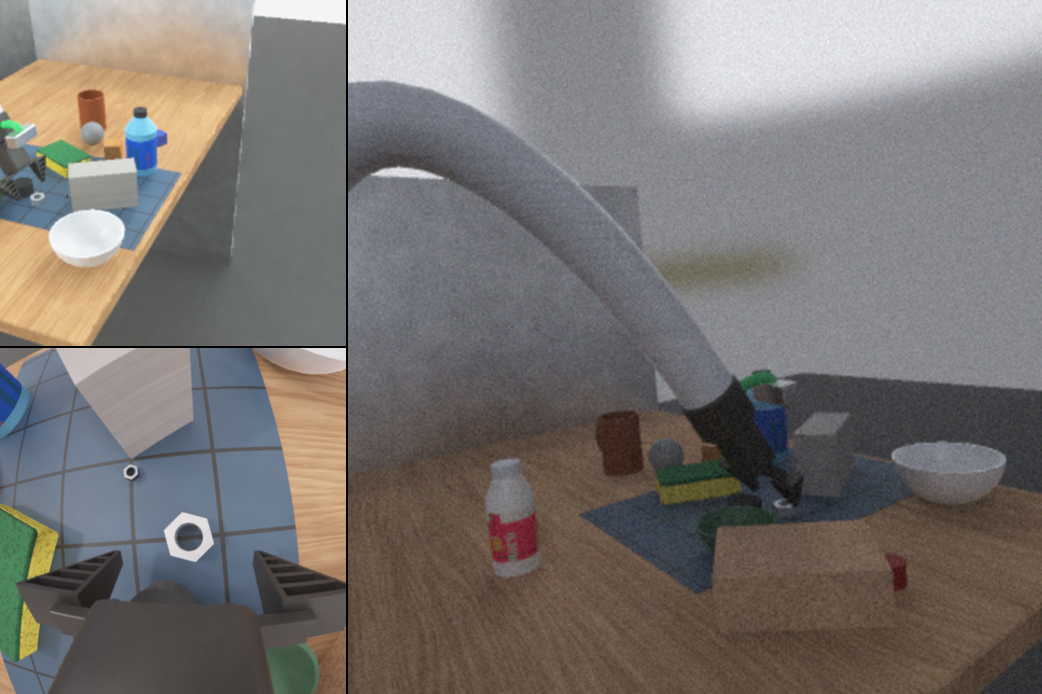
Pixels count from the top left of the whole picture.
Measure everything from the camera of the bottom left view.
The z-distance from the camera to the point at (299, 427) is 5 inches.
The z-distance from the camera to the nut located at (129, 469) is 6 inches.
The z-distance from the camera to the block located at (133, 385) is 3 inches.
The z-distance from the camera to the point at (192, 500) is 6 inches.
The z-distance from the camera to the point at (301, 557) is 5 inches.
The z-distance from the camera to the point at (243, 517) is 5 inches.
